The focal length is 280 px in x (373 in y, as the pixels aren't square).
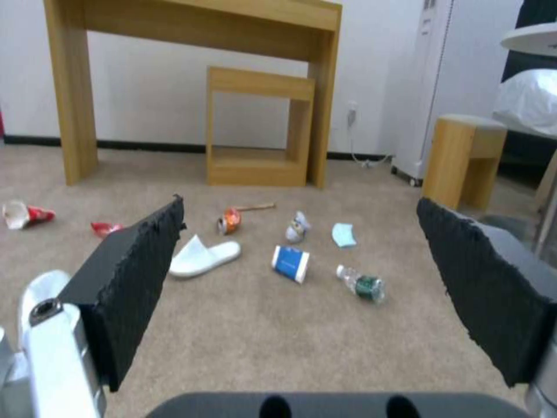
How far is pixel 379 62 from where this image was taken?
2.27 metres

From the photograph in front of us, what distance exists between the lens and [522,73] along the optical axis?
7.534 ft

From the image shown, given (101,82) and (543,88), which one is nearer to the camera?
(101,82)

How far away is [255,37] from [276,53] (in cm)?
15.8

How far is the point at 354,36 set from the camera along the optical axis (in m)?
2.16

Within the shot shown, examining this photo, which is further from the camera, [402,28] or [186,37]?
[402,28]

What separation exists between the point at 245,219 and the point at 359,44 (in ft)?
5.19

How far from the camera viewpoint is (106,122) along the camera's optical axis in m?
1.90

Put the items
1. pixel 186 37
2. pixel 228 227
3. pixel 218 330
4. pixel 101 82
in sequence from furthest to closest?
pixel 101 82 > pixel 186 37 > pixel 228 227 > pixel 218 330

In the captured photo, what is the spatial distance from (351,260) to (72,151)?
1381mm

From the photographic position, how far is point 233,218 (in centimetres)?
113.8

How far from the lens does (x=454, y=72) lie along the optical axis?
1783 millimetres

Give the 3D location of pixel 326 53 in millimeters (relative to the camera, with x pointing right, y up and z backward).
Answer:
(270, 654, -1560)

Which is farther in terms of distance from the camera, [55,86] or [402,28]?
[402,28]

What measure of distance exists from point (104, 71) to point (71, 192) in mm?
840

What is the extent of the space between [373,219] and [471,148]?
0.62m

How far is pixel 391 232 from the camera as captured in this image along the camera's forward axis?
1.32 meters

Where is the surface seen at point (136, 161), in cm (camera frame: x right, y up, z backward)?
(-91.8, 22.3, -177.6)

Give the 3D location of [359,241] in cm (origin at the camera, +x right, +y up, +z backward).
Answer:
(35.0, -11.0, -120.7)

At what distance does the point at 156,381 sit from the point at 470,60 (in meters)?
2.16

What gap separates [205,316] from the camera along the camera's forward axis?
75.4 cm

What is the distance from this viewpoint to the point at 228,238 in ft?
3.61

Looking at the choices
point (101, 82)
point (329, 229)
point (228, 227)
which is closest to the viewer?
point (228, 227)
